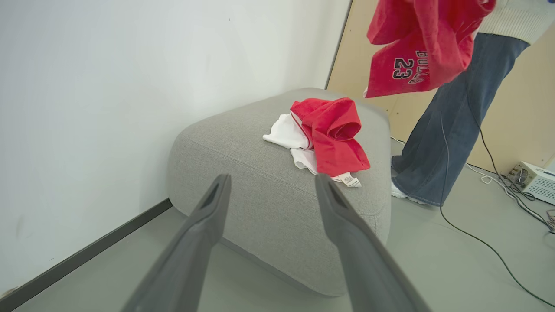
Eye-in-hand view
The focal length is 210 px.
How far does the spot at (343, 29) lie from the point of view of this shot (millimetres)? 1673 mm
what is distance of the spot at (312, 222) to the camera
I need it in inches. 16.2 in
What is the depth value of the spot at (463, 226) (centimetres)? 94.1 cm
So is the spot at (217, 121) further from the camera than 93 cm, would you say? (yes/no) no
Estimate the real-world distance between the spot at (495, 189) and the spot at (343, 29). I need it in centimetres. 157.1 cm
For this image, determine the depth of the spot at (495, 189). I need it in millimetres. 1349 mm
